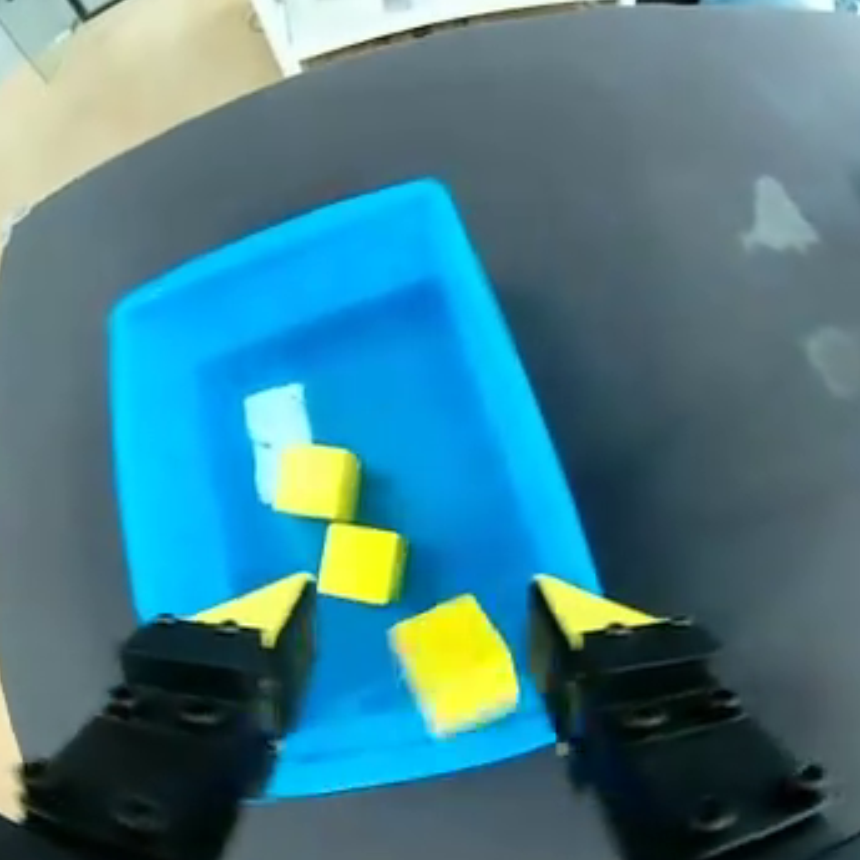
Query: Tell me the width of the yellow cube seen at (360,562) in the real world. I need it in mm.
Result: 33mm
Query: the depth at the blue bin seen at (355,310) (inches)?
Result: It's about 11.0in away.
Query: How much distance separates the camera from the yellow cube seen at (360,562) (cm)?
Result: The yellow cube seen at (360,562) sits about 20.6cm away.
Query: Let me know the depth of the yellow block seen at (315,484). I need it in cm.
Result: Somewhere near 22.0cm.
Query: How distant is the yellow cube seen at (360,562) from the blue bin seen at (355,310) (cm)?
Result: 13.5cm or so.
